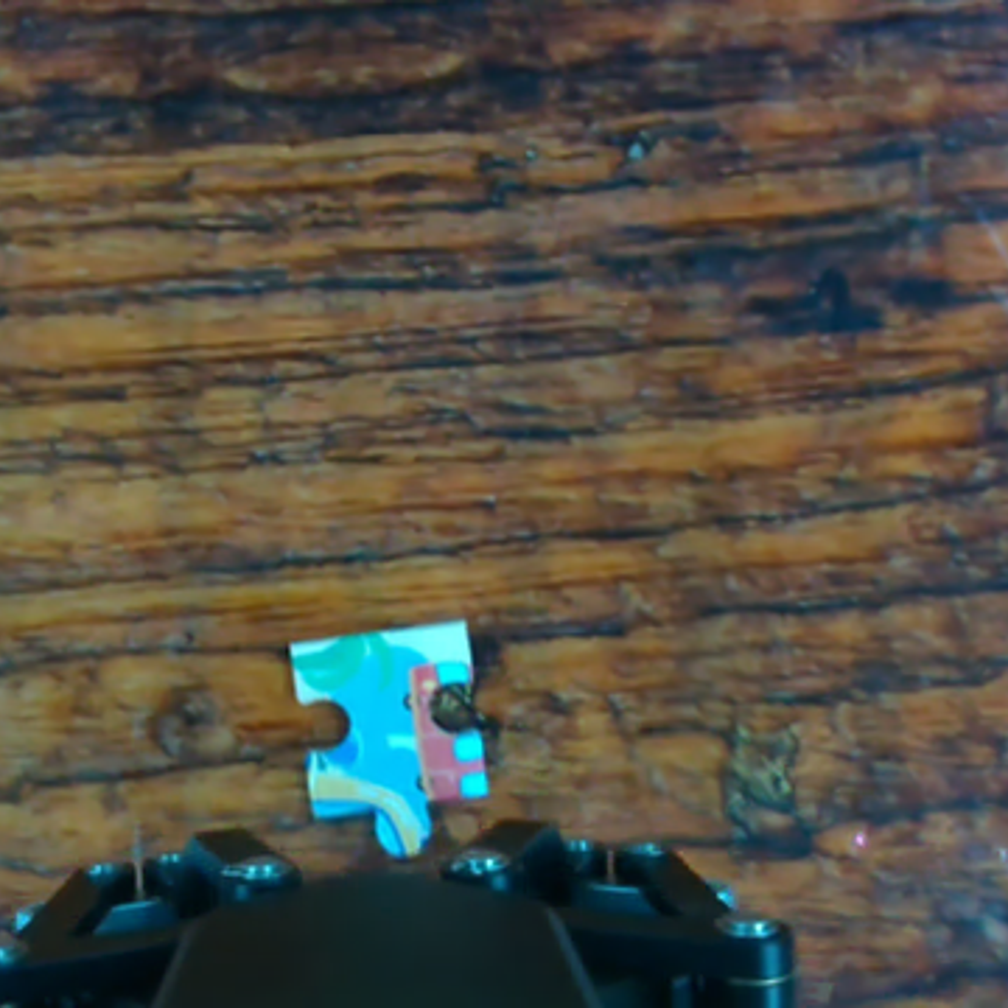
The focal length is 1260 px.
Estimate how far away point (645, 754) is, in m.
0.297
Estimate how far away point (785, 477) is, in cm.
29.5
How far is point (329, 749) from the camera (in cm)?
29.5
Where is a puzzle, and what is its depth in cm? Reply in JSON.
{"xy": [399, 673], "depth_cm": 29.3}
